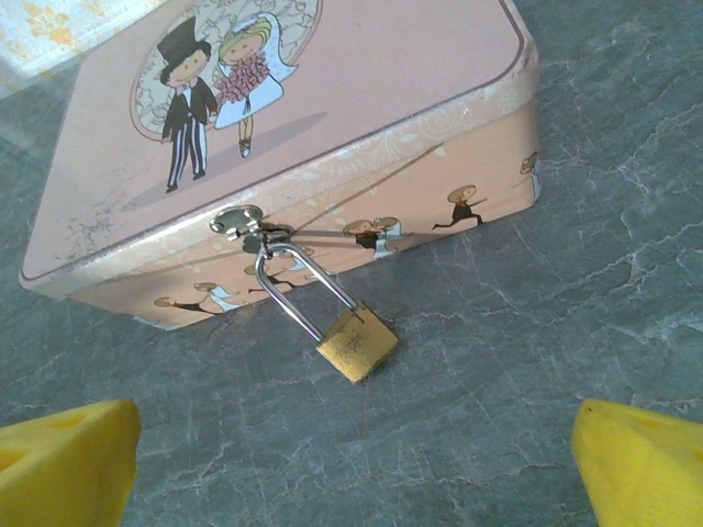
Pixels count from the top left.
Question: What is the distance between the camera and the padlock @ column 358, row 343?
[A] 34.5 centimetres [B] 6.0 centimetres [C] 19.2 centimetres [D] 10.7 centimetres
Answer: [C] 19.2 centimetres

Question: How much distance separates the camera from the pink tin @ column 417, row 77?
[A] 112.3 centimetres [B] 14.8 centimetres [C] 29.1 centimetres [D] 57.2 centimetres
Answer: [B] 14.8 centimetres

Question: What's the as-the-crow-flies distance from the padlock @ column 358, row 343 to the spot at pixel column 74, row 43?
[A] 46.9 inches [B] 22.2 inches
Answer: [B] 22.2 inches

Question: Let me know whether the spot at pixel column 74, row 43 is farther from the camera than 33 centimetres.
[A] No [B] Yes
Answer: [B] Yes

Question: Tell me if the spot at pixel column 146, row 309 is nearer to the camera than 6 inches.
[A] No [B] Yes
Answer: [A] No

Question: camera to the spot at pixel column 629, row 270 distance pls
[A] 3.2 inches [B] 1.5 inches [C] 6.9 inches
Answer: [C] 6.9 inches

